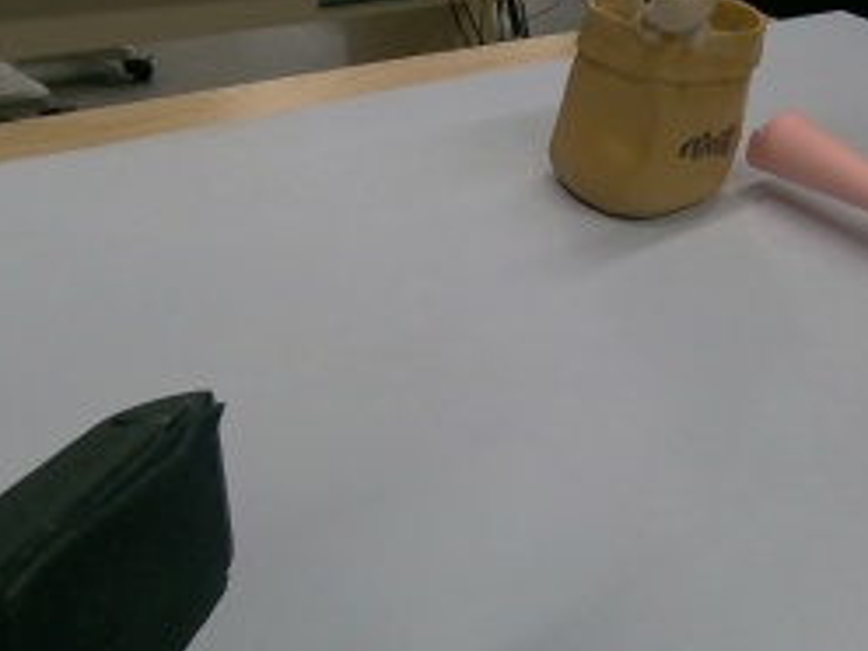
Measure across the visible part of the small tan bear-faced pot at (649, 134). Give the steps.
Real span ≈ 7.4 cm
Edge pixels: (570, 80), (739, 123)
Span in pixels = √((739 − 570)² + (123 − 80)²) = 174 px
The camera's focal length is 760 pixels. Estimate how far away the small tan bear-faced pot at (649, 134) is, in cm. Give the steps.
Distance from the camera = focal length × real span ÷ span in pixels = 760 × 7.4 ÷ 174 = 32.3 cm
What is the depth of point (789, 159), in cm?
33.9
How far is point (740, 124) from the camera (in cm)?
32.8
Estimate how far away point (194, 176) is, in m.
0.330
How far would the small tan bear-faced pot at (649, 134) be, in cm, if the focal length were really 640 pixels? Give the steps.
Distance from the camera = focal length × real span ÷ span in pixels = 640 × 7.4 ÷ 174 = 27.2 cm
